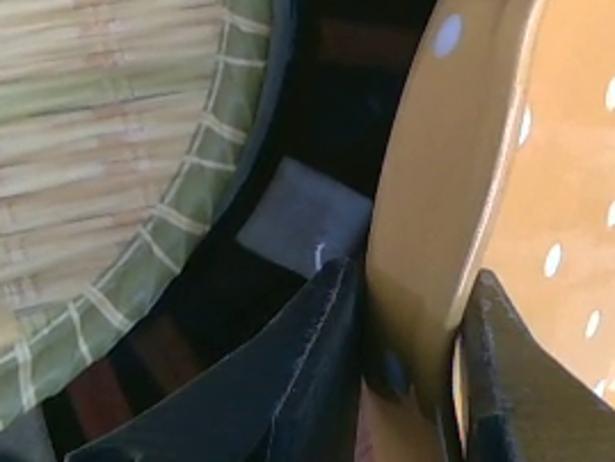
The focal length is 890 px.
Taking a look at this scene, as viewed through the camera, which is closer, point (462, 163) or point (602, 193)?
point (462, 163)

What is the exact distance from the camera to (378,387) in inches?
5.49

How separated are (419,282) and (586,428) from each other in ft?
0.167

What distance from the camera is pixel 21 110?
180 mm

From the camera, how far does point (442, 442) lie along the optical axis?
12.5cm

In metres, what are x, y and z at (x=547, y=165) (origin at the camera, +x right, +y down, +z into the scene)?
(0.050, -0.013, 0.180)

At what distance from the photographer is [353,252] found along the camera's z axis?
0.228 m

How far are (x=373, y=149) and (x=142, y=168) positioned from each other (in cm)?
6.2

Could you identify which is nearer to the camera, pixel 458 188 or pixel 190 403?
pixel 190 403

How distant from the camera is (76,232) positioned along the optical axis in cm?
19.0

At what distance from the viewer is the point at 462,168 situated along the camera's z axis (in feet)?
0.408

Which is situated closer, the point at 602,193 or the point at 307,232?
the point at 602,193

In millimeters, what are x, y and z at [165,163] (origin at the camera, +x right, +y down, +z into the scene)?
(-29, -14, 191)

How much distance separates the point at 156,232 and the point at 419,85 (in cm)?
7.7

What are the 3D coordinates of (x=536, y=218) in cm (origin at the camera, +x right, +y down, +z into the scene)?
(4.7, -0.2, 18.2)

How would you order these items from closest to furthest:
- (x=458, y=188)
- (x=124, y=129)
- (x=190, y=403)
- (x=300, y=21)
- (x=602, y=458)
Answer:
(x=602, y=458)
(x=190, y=403)
(x=458, y=188)
(x=124, y=129)
(x=300, y=21)

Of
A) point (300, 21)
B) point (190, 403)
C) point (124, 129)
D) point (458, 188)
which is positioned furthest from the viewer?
point (300, 21)

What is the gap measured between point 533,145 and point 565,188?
0.72 inches

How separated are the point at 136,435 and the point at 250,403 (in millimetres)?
12

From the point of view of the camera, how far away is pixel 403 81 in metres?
0.221

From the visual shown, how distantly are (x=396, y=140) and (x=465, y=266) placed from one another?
1.07 inches

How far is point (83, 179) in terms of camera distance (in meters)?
0.188

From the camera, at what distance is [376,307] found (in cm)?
13.8
